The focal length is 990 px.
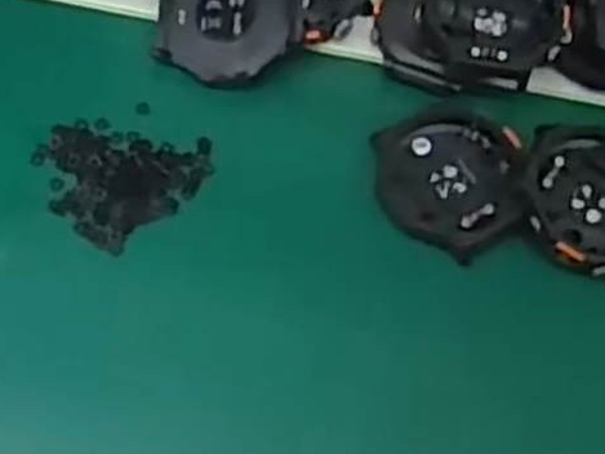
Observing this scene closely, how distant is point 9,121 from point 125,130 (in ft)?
0.132

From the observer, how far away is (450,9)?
0.351 metres

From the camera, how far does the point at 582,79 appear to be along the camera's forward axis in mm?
351

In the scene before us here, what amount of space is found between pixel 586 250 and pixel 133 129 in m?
0.156

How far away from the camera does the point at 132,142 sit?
33.7cm

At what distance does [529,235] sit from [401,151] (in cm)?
5.1

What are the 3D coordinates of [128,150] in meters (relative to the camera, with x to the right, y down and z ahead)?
(-0.060, -0.026, 0.335)

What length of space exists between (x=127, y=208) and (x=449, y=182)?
0.109 meters

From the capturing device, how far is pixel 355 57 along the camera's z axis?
0.356 metres

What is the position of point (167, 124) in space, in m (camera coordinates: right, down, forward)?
(-0.047, -0.036, 0.341)

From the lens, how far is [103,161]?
330mm

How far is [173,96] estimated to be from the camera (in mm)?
345

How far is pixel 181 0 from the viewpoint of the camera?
0.349 metres

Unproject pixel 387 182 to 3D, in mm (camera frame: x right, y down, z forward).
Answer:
(29, -15, 336)

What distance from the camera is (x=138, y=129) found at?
1.118ft

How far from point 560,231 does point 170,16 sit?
0.153 meters

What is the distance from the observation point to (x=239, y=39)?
0.340 meters
